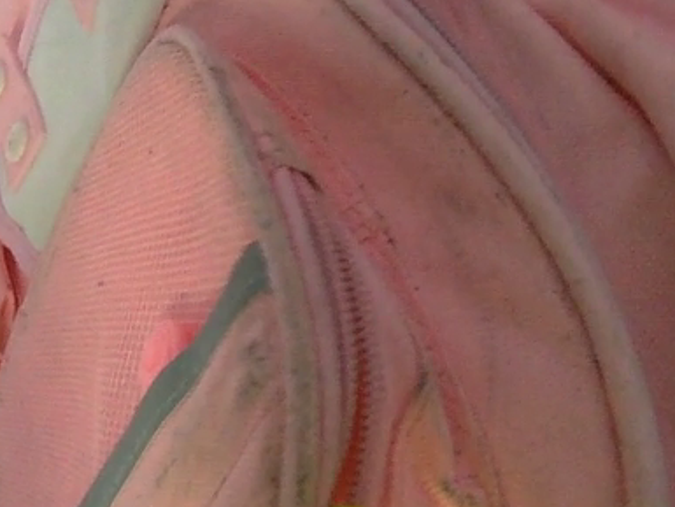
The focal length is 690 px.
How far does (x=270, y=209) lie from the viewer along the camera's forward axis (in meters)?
0.100

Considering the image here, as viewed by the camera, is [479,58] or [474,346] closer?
[474,346]

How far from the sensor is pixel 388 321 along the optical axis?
0.098 metres

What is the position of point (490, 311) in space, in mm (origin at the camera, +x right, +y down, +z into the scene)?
(25, 10, 117)

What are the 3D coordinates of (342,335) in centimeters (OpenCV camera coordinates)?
(0.1, 1.1, 9.2)

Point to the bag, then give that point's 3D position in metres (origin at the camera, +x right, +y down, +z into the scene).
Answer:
(428,204), at (0.015, -0.008, 0.121)

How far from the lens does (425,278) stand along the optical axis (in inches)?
4.51

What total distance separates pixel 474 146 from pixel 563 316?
1.28 inches

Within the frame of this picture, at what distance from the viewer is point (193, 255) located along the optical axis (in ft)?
0.387

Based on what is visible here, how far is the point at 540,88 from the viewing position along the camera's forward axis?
15.1cm

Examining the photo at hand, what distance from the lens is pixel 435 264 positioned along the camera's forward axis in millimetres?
117

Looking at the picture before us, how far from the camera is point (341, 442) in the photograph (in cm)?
8.5

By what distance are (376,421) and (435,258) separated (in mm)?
36

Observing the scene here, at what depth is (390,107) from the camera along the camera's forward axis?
12.6 centimetres

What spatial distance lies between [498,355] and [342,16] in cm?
6.8

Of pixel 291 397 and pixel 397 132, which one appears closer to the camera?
pixel 291 397

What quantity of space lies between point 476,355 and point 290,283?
0.122 ft

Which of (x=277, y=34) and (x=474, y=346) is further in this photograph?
(x=277, y=34)
